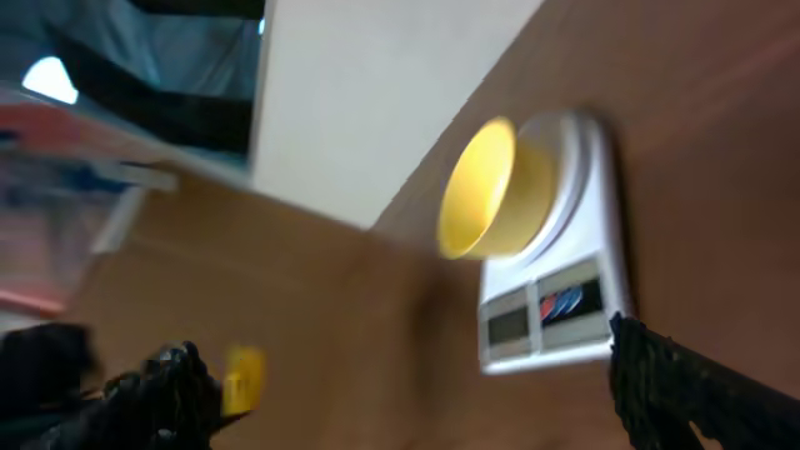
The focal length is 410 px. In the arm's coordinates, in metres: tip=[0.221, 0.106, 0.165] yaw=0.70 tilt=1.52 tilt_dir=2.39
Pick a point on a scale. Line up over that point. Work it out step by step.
Scale: at (554, 288)
Spot straight below the gripper: below the image
Error right in the image ≈ -0.055 m
Error up in the image ≈ 0.163 m
Image right, in the arm's axes = (cos(yaw), sin(yaw)) = (cos(0.70), sin(0.70)) = (0.765, 0.644)
Image up, in the arm's axes = (-sin(yaw), cos(yaw)) = (-0.644, 0.765)
Move = error right × image right + error up × image up = -0.055 × (0.765, 0.644) + 0.163 × (-0.644, 0.765) = (-0.147, 0.089) m
Goal = tip + move = (0.221, 0.106) + (-0.147, 0.089) = (0.074, 0.195) m
Length of the move = √((-0.147)² + 0.089²) = 0.172 m
Lined up before moving (within 0.02 m)? 0.172 ≥ 0.02, so no
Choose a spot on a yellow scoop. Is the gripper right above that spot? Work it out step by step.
Yellow scoop: at (484, 185)
Spot straight below the gripper: below the image
Error right in the image ≈ -0.046 m
Error up in the image ≈ 0.276 m
Image right, in the arm's axes = (cos(yaw), sin(yaw)) = (cos(0.70), sin(0.70)) = (0.765, 0.644)
Image up, in the arm's axes = (-sin(yaw), cos(yaw)) = (-0.644, 0.765)
Move = error right × image right + error up × image up = -0.046 × (0.765, 0.644) + 0.276 × (-0.644, 0.765) = (-0.213, 0.182) m
Goal = tip + move = (0.221, 0.106) + (-0.213, 0.182) = (0.008, 0.288) m
Length of the move = √((-0.213)² + 0.182²) = 0.280 m
Lined up (within 0.02 m)? 0.280 ≥ 0.02, so no
